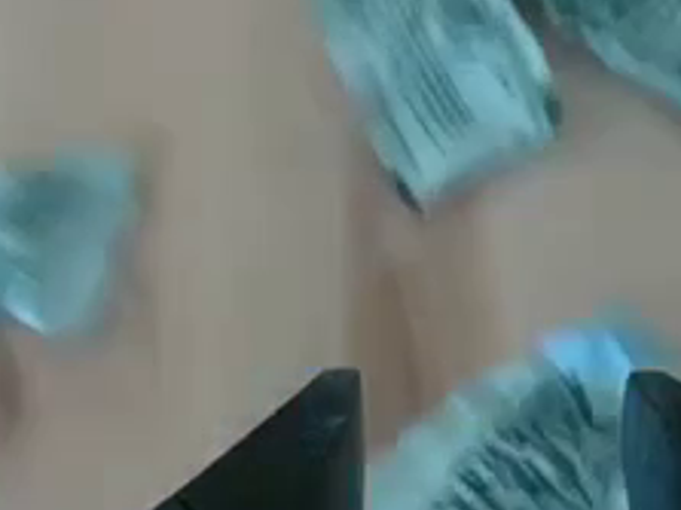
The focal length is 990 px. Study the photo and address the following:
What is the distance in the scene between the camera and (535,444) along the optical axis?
13.6cm

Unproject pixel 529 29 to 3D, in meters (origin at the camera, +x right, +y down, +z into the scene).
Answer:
(0.030, -0.036, 0.154)

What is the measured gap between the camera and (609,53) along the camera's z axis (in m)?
0.145

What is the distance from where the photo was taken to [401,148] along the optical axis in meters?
0.155

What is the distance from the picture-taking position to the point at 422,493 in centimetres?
14.1

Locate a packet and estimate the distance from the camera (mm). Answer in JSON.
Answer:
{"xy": [496, 484], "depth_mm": 136}

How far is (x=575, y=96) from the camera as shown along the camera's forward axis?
0.152 metres

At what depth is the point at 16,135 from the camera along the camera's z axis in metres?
0.179

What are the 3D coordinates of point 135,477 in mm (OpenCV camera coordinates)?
(-32, 35, 158)

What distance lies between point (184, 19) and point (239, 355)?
0.200 ft

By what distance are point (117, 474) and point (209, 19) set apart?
0.256 feet

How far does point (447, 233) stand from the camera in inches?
6.01

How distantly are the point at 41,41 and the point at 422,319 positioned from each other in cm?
8.9

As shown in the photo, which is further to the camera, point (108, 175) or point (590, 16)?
point (108, 175)

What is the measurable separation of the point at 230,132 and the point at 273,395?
0.147 ft

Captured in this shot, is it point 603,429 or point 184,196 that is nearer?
point 603,429

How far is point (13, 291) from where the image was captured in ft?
0.539
